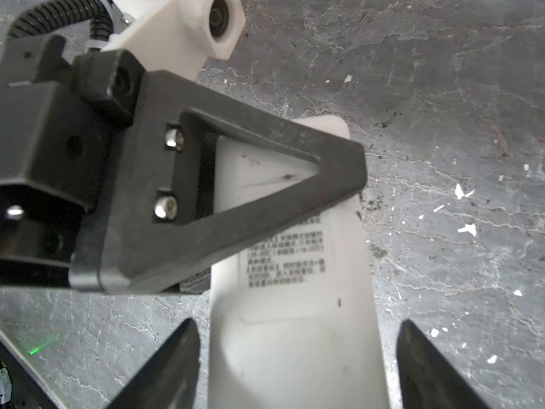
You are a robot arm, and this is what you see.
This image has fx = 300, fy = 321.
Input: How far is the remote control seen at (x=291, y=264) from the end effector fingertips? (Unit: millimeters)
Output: 20 mm.
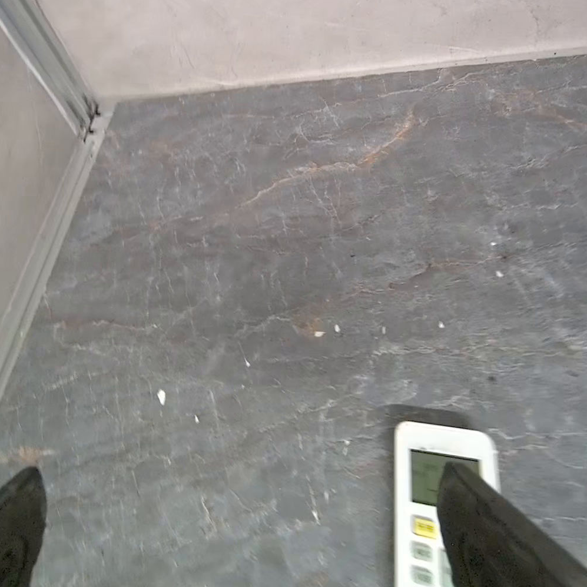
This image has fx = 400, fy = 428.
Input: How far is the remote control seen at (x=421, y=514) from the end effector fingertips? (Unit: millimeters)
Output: 196 mm.
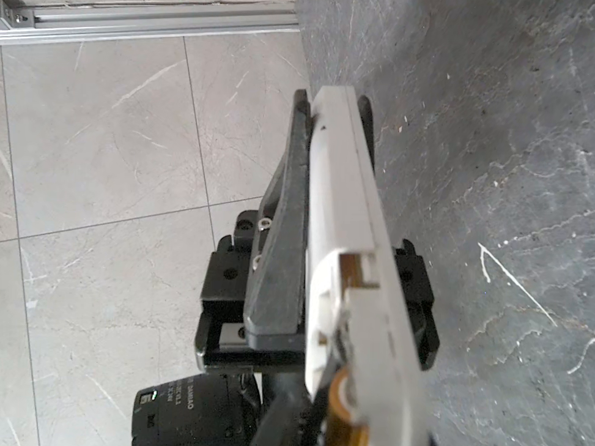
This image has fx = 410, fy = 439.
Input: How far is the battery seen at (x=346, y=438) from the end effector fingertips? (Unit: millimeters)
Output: 37 mm.
